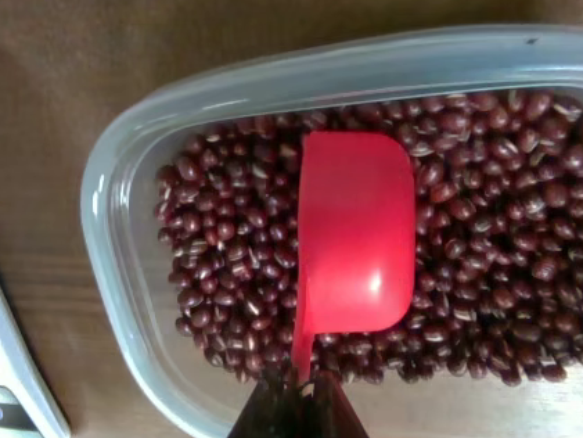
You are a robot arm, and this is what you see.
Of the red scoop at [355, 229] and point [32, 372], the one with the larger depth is point [32, 372].
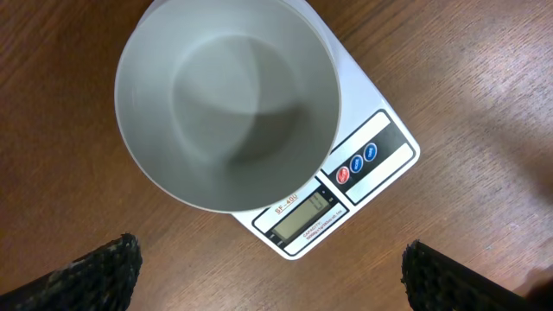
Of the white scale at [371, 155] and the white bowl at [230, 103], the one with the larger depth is the white scale.
